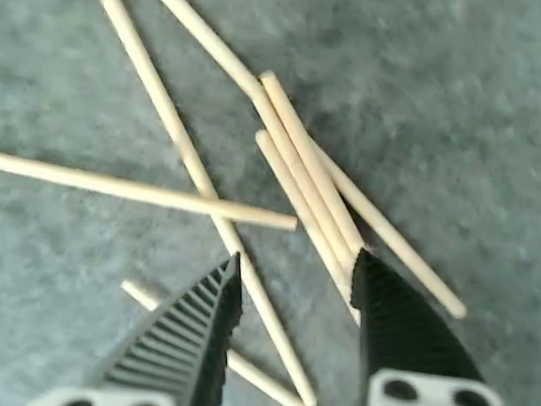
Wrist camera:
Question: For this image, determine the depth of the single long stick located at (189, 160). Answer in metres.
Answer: approx. 0.145 metres

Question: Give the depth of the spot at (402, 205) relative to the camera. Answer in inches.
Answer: approx. 5.9 inches

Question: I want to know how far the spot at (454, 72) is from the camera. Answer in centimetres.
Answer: approx. 13.6 centimetres

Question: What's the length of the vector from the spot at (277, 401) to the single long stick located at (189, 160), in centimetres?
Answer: approx. 10.6 centimetres

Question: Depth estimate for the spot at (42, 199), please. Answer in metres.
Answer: approx. 0.153 metres

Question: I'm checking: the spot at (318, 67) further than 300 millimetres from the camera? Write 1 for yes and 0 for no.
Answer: 0

